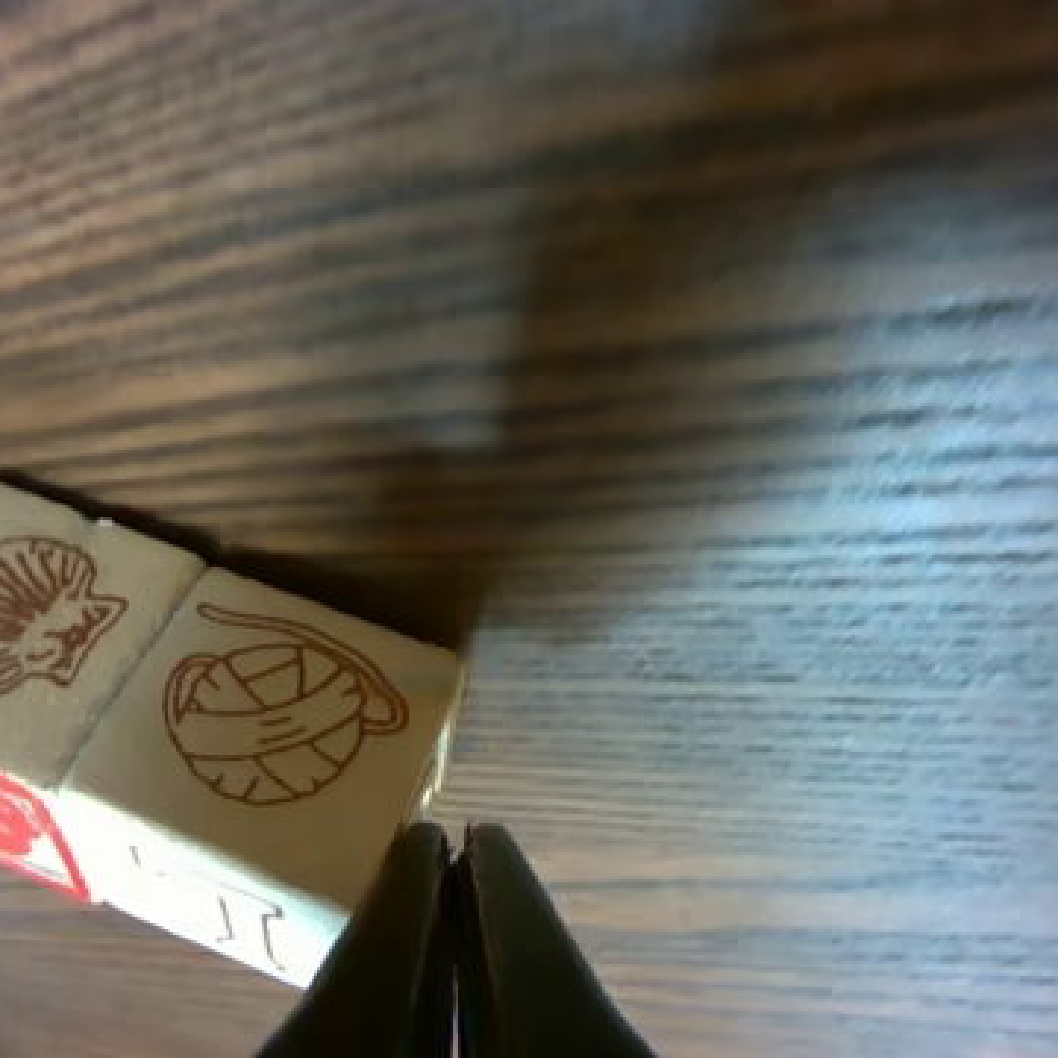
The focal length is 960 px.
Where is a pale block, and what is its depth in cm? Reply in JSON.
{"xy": [257, 768], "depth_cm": 9.5}
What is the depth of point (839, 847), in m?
0.112
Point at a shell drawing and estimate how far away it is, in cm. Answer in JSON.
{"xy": [7, 621], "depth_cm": 10.2}
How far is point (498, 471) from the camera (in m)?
0.090
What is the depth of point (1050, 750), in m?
0.092
